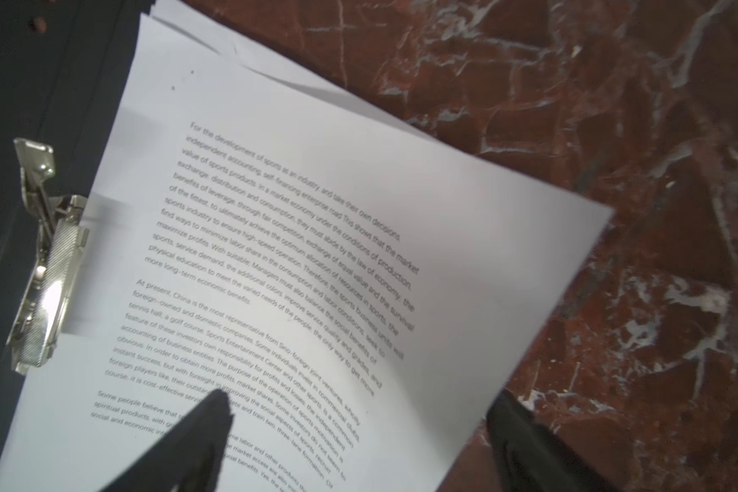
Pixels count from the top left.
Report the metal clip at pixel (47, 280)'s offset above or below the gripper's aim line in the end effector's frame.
up: 12 millimeters
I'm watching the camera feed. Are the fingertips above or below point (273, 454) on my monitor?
above
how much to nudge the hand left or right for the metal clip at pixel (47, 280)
left: 141 millimeters
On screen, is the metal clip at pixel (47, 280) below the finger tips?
no
